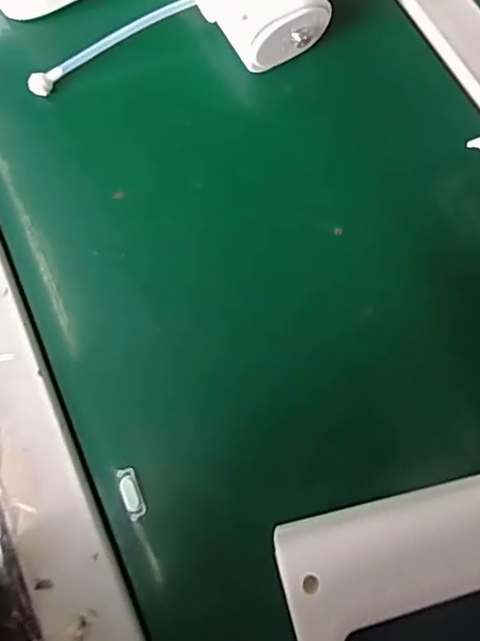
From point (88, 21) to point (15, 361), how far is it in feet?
0.76

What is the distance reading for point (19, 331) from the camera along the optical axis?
0.32m

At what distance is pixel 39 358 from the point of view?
1.057ft

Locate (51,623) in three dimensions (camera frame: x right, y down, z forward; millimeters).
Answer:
(-85, 129, 309)

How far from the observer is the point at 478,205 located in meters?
0.37

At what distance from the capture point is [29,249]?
13.18 inches

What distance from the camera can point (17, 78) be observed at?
0.35 meters

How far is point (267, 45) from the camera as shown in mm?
305

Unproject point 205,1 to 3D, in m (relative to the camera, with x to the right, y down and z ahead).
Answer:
(-0.024, -0.210, 0.321)

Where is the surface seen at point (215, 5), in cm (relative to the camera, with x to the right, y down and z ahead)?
(-1.7, -20.4, 31.7)

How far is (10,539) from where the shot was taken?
31.3 cm

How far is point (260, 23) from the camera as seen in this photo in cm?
28.9

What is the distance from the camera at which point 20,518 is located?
314 millimetres
